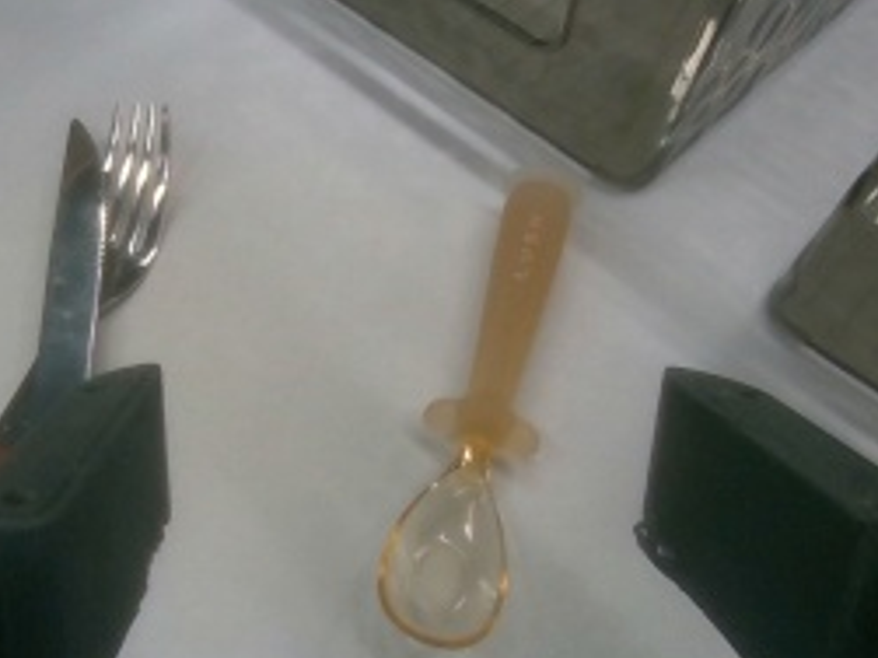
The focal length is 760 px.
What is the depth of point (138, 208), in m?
0.224
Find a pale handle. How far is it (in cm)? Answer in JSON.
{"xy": [477, 421], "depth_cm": 18.0}
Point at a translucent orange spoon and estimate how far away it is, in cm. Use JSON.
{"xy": [445, 568], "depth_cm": 17.2}
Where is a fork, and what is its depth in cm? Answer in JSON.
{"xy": [134, 159], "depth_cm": 23.3}
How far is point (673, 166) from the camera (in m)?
0.227
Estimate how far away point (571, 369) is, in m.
0.196
